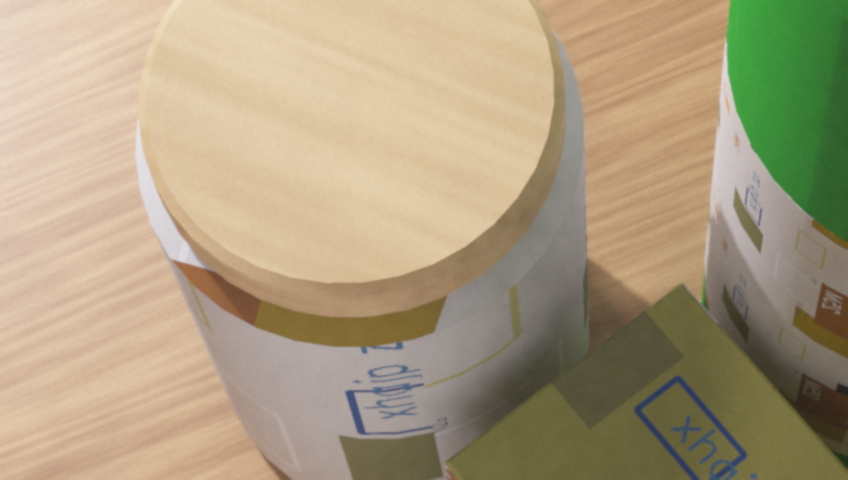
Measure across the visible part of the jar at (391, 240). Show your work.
Real span ≈ 9.1 cm
Edge pixels: (158, 240), (586, 240)
Span in pixels = 586 - 158 = 428 px
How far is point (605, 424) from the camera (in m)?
0.520
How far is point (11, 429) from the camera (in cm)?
61.7
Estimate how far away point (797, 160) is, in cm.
44.3
